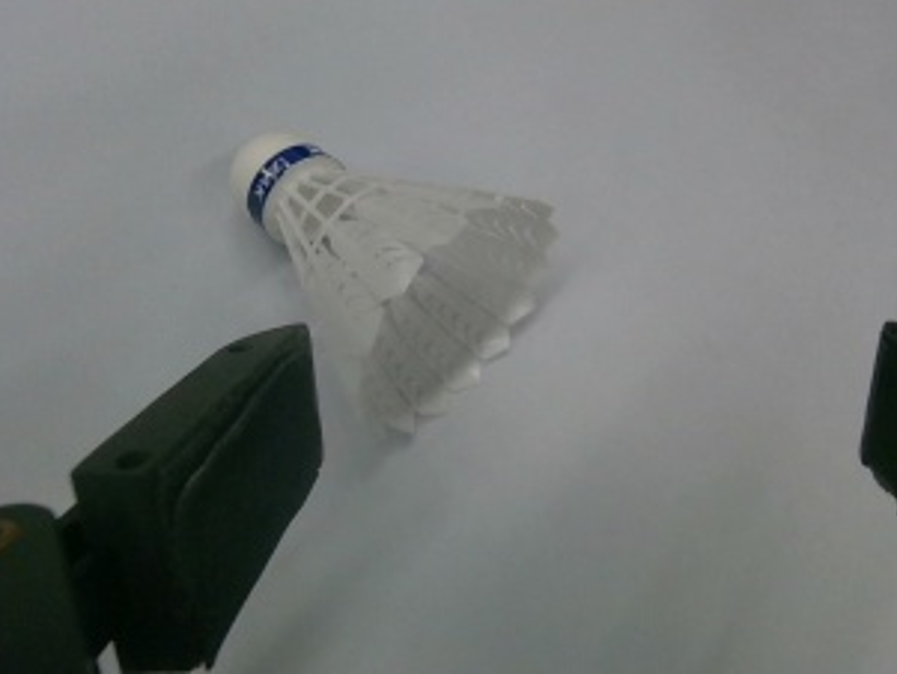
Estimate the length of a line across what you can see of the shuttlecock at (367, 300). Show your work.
Physical span ≈ 4.5 cm
Endpoints: (346, 385), (399, 180)
Span in pixels = √((399 − 346)² + (385 − 180)²) = 212 px
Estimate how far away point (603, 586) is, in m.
0.163
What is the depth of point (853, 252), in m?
0.231
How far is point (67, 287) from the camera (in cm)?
15.6
